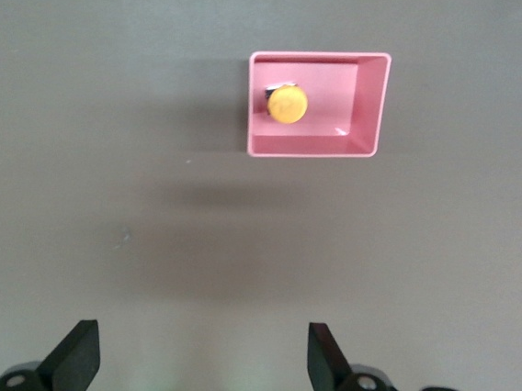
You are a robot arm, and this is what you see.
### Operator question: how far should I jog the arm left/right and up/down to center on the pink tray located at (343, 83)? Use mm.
right: 152 millimetres, up: 173 millimetres

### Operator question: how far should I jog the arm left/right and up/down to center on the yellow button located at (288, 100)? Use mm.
right: 72 millimetres, up: 140 millimetres

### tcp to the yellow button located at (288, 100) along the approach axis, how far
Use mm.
around 215 millimetres

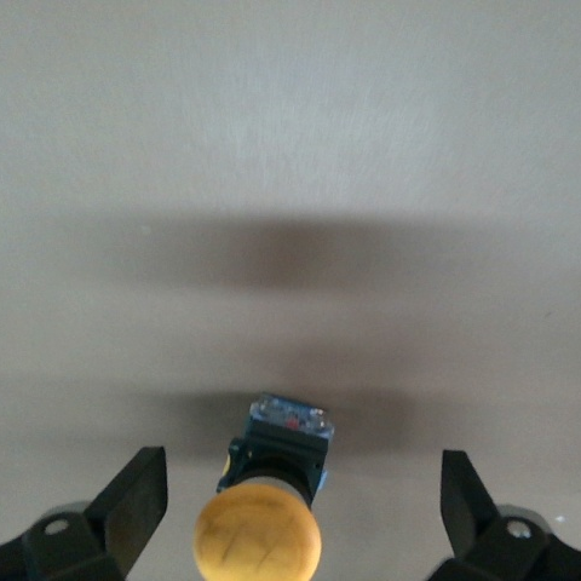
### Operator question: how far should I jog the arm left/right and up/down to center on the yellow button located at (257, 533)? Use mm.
left: 14 millimetres, down: 8 millimetres

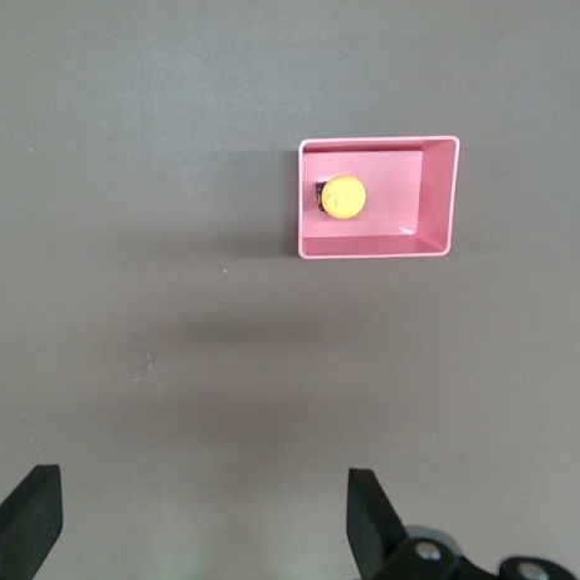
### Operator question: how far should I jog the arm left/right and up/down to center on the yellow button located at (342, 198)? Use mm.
right: 104 millimetres, up: 122 millimetres

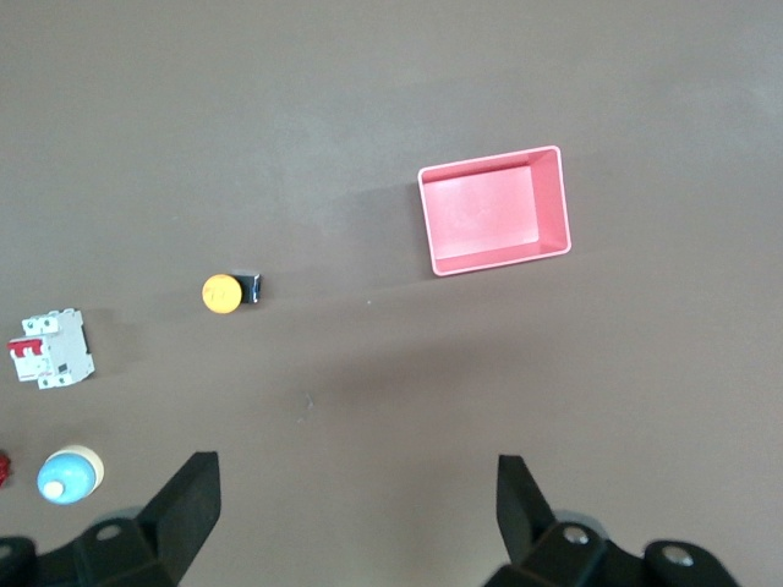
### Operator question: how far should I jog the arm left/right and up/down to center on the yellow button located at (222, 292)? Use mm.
left: 159 millimetres, up: 26 millimetres

